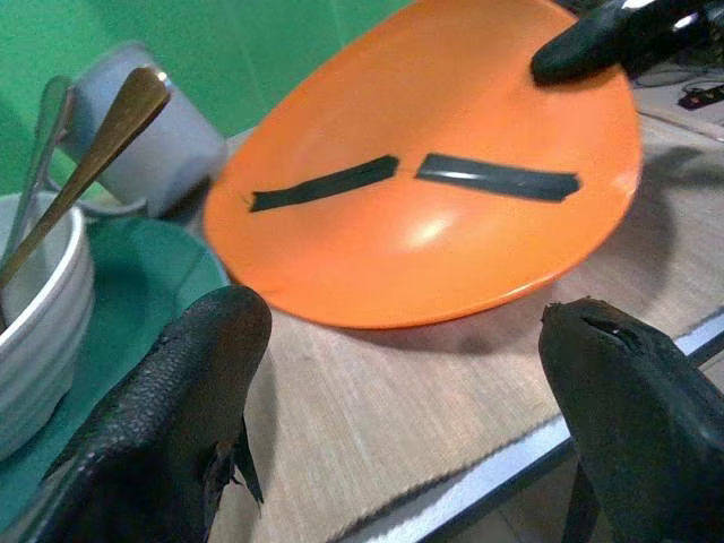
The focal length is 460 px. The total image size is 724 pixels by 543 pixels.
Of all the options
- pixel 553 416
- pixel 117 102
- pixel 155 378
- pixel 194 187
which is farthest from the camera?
pixel 194 187

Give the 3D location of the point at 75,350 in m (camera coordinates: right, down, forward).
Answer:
(-0.111, 0.029, 0.174)

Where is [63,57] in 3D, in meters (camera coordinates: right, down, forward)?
(-0.204, -0.148, 0.308)

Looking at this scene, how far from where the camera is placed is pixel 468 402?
16.8cm

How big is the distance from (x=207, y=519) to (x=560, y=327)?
0.07 m

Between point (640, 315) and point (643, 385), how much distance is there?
13.0cm

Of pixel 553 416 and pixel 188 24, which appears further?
pixel 188 24

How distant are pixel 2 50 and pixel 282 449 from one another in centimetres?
31.5

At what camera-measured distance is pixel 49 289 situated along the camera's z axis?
0.15 metres

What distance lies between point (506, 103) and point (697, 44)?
3.13 inches

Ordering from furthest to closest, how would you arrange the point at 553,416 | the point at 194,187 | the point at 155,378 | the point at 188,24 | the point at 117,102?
the point at 188,24, the point at 194,187, the point at 117,102, the point at 553,416, the point at 155,378

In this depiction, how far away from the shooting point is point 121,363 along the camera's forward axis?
0.21 metres

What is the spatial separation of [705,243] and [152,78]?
0.24 metres

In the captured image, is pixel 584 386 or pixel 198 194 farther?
pixel 198 194

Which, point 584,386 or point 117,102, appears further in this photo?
point 117,102

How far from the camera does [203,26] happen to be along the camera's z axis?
335mm

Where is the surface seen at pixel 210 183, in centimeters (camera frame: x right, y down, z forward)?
(-10.4, -6.1, 31.0)

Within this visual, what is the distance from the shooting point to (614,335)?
7.4cm

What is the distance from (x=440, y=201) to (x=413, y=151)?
4.7 cm

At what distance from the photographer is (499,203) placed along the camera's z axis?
206 mm

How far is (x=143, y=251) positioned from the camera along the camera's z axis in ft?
0.80

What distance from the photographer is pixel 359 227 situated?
0.24m

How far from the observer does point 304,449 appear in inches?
6.69
